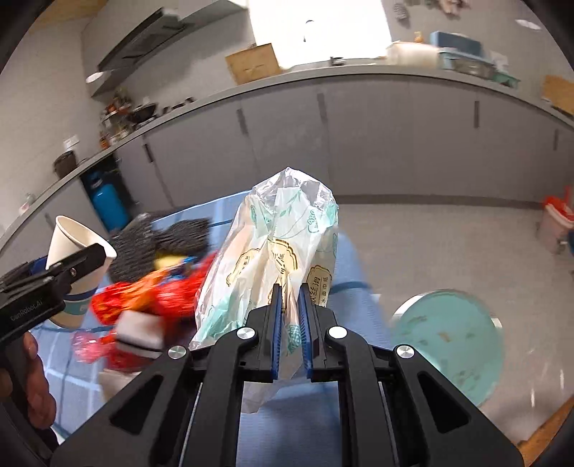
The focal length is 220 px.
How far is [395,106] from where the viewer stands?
82.4 centimetres

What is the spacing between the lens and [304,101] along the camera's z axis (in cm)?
92.6

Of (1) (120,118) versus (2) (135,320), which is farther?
(1) (120,118)

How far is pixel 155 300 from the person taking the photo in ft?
0.713

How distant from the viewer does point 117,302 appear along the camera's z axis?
0.217m

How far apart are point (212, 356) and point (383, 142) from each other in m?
1.145

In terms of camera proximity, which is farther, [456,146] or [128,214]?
[128,214]

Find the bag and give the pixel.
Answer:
(276, 251)

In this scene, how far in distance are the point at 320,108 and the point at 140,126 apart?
4.610 ft

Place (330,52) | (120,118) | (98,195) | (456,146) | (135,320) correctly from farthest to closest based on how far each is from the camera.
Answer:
(120,118) → (98,195) → (330,52) → (456,146) → (135,320)

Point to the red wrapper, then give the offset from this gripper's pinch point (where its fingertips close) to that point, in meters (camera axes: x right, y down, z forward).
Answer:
[144, 298], offset (-0.179, 0.041, 0.096)

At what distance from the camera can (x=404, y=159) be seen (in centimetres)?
97.8

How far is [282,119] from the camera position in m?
1.014

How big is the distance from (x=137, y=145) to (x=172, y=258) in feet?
5.069

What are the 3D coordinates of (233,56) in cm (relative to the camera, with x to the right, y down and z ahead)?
(-36.5, -120.3, 109.3)

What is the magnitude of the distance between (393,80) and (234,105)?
81.4cm

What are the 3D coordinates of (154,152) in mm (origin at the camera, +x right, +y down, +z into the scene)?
(-951, -600, 1301)

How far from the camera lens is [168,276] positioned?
250 millimetres

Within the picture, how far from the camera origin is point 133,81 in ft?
4.683
